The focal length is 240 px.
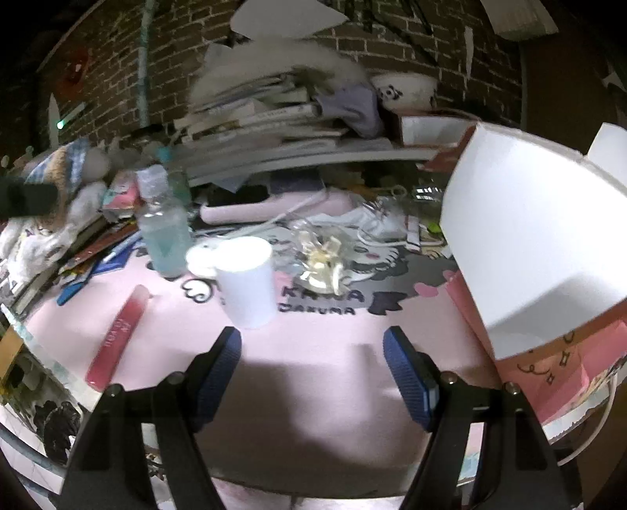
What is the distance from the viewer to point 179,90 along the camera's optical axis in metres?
0.509

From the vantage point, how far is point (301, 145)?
28.6 centimetres

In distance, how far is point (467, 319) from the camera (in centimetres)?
15.4

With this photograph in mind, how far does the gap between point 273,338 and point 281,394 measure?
0.042 metres

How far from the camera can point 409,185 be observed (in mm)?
351

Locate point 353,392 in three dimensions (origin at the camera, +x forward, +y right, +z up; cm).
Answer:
(12.1, 2.3, -7.2)

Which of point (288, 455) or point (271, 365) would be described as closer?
point (288, 455)

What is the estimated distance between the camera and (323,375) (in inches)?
5.19

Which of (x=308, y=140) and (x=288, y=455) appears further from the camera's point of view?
(x=308, y=140)

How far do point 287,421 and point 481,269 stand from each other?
0.382ft

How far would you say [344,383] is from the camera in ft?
0.415

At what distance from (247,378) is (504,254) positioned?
144 millimetres

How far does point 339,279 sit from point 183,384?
0.477 feet

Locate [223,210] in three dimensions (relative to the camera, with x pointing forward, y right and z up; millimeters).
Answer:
(278, -111, 69)

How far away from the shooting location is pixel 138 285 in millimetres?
171

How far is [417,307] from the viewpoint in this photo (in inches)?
6.85

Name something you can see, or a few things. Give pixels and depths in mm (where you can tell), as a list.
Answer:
- panda bowl (408, 90): 260 mm
- pink mat (314, 353): 145 mm
- white open box (541, 243)
- plush toy (62, 187)
- red tube (118, 334): 129 mm
- crumpled clear wrapper (321, 255)

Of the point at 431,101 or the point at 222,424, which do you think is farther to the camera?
the point at 431,101
